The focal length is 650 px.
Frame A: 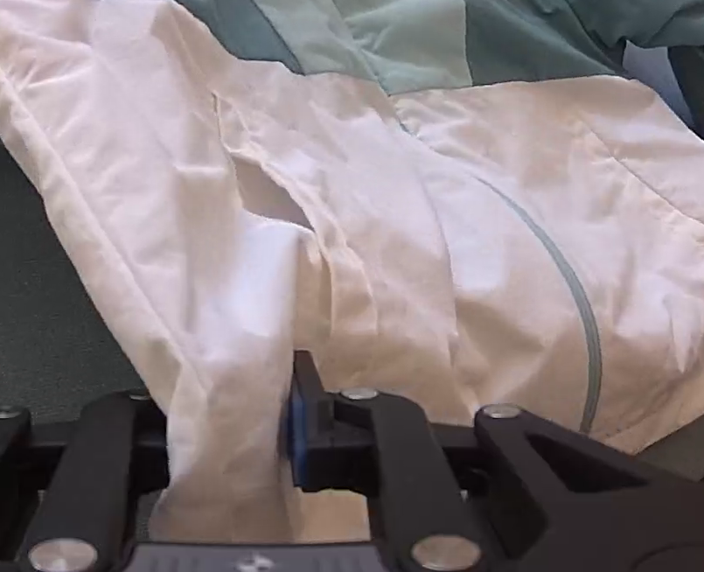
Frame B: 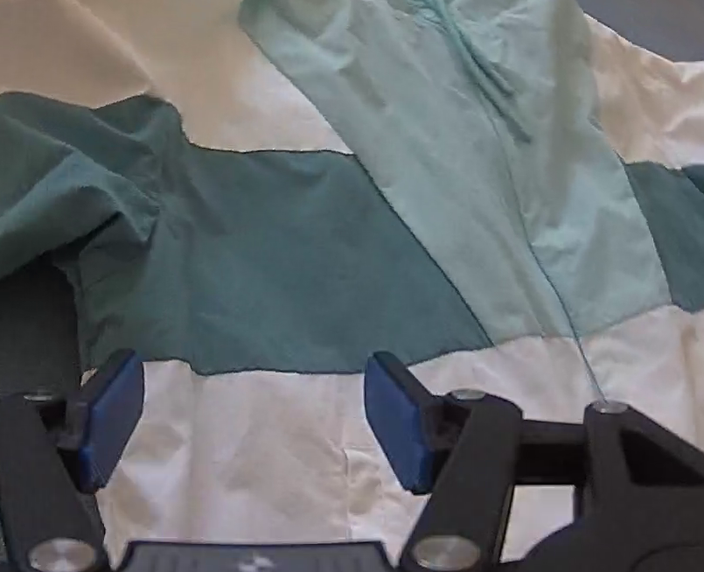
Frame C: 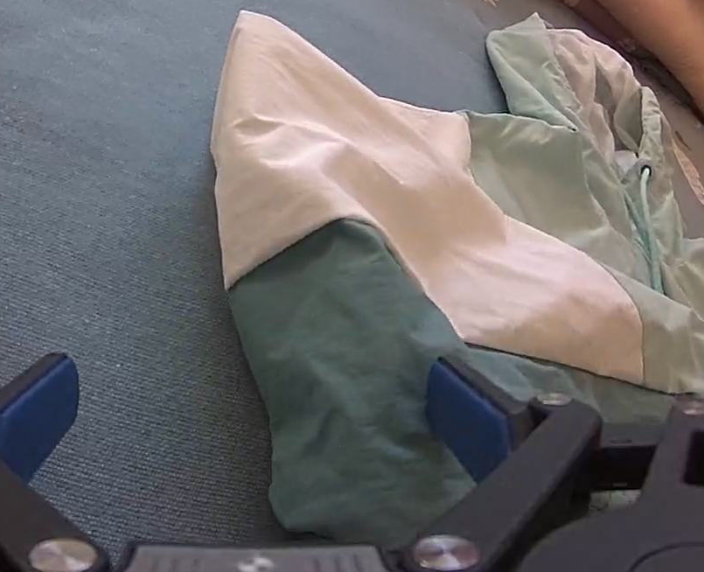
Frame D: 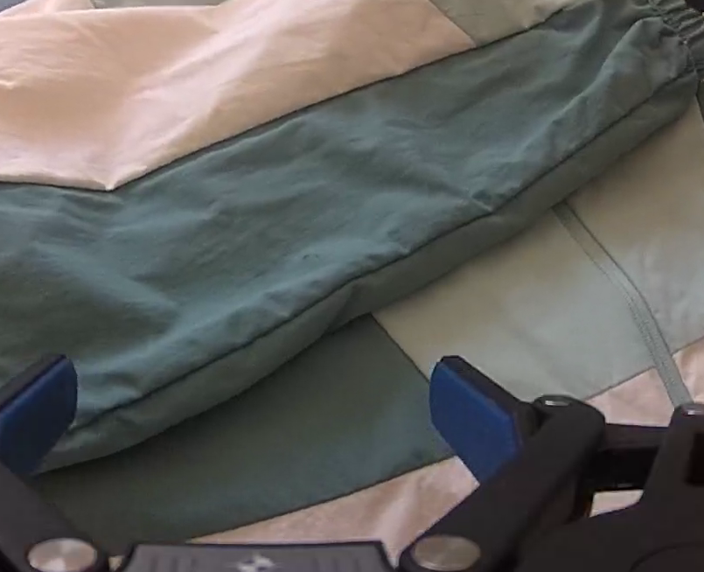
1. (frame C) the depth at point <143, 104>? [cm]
25.2 cm
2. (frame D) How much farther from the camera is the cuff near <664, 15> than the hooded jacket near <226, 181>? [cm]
5.1 cm
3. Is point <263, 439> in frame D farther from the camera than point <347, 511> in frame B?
no
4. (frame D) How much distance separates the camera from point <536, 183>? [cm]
23.3 cm
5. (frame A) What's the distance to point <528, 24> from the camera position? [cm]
41.3 cm
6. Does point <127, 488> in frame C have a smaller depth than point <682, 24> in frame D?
yes
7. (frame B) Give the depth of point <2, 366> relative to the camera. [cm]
21.5 cm
